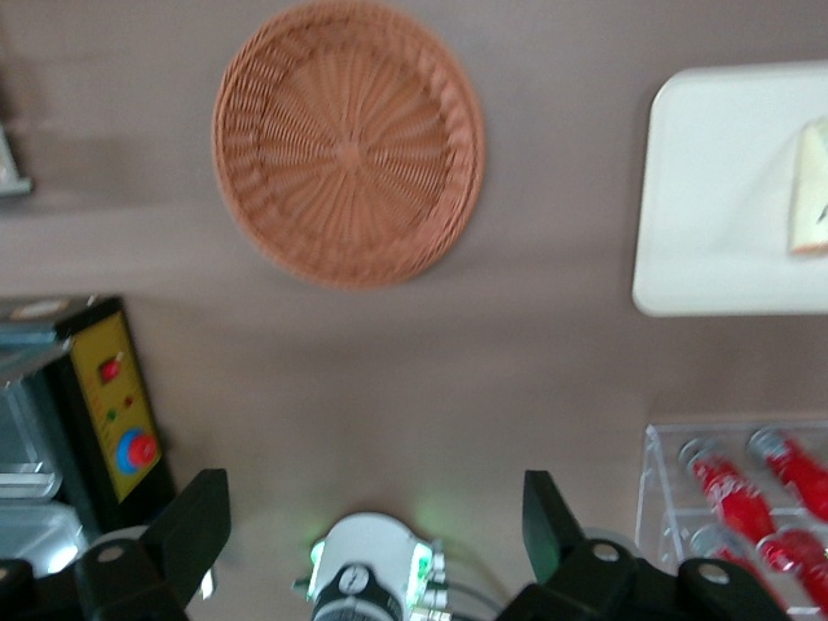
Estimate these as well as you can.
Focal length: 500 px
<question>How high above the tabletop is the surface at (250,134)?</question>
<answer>Measured up from the tabletop, the surface at (250,134) is at 0.6 inches.</answer>
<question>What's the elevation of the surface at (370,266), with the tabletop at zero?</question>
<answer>Measured up from the tabletop, the surface at (370,266) is at 1.2 inches.</answer>
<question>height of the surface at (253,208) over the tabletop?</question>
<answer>Relative to the tabletop, the height of the surface at (253,208) is 1.2 inches.</answer>
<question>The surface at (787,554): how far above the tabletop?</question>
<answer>Measured up from the tabletop, the surface at (787,554) is at 6.8 inches.</answer>
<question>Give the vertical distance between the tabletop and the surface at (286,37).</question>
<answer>The surface at (286,37) is 1.1 inches above the tabletop.</answer>
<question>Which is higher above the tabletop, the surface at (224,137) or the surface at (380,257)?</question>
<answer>Of the surface at (224,137) and the surface at (380,257), the surface at (224,137) is higher.</answer>
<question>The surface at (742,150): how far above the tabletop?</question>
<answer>The surface at (742,150) is 0.0 inches above the tabletop.</answer>
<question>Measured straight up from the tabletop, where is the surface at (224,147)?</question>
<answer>Measured up from the tabletop, the surface at (224,147) is at 1.7 inches.</answer>
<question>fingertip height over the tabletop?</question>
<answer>The tool tip's height over the tabletop is 18.3 inches.</answer>
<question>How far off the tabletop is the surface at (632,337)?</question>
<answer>Relative to the tabletop, the height of the surface at (632,337) is 0.0 inches.</answer>
